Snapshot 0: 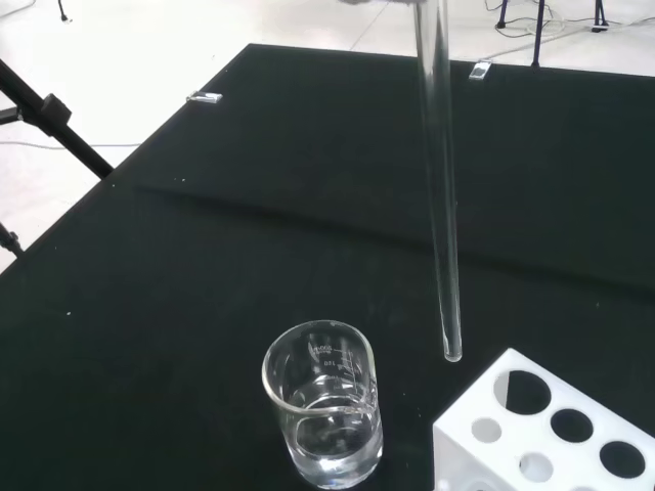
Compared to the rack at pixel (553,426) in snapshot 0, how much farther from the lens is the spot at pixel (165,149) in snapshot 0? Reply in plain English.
391 millimetres farther.
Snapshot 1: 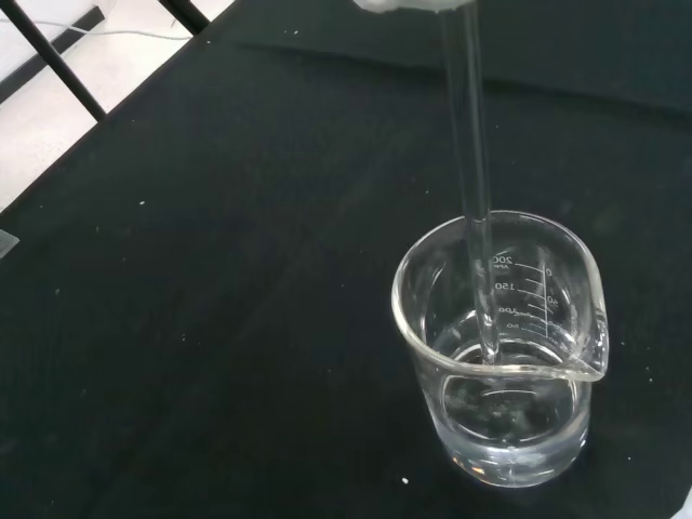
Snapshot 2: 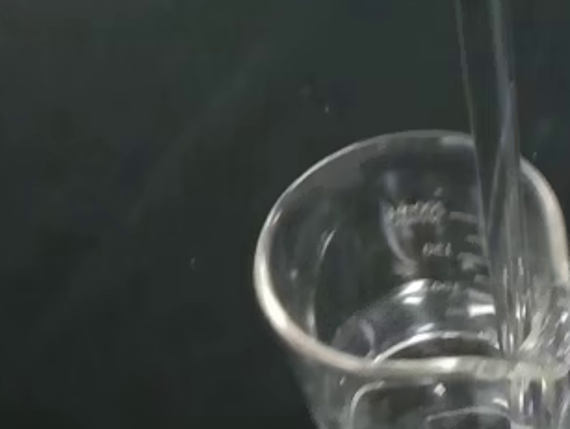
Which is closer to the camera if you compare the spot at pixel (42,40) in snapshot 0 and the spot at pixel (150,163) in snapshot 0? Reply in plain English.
The spot at pixel (150,163) in snapshot 0, it seems.
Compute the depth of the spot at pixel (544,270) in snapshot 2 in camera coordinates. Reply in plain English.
Estimated at 242 millimetres.
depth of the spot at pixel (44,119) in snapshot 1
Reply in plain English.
1959 millimetres or so.
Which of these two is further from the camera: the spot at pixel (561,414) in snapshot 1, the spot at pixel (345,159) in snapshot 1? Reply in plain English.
the spot at pixel (345,159) in snapshot 1
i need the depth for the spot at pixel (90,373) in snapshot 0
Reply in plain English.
It's 510 millimetres away.
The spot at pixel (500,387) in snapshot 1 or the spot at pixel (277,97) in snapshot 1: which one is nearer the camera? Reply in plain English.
It's the spot at pixel (500,387) in snapshot 1.
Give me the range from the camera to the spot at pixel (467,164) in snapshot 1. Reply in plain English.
Somewhere near 384 millimetres.
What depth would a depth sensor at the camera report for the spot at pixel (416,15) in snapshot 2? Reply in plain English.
The spot at pixel (416,15) in snapshot 2 sits about 433 millimetres away.
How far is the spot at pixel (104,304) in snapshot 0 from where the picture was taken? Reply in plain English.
564 millimetres or so.
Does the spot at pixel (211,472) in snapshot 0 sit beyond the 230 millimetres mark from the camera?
yep
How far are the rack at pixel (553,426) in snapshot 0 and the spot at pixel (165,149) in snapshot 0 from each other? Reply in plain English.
Looks like 543 millimetres.
